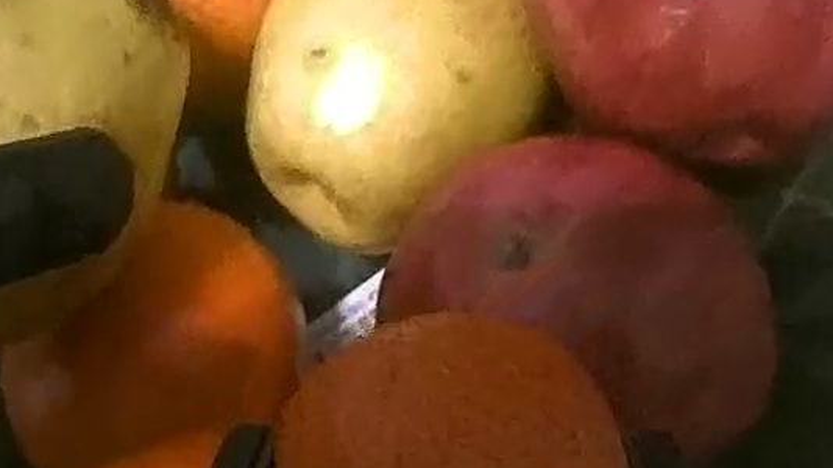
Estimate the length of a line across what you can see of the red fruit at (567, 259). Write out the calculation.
Real size ≈ 6.4 cm
Edges: (429, 197), (776, 354)
Apparent size = sqrt((776 - 429)^2 + (354 - 197)^2) = 381 px
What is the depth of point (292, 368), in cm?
18.5
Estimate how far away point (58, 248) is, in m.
0.126
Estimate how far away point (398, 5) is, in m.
0.177
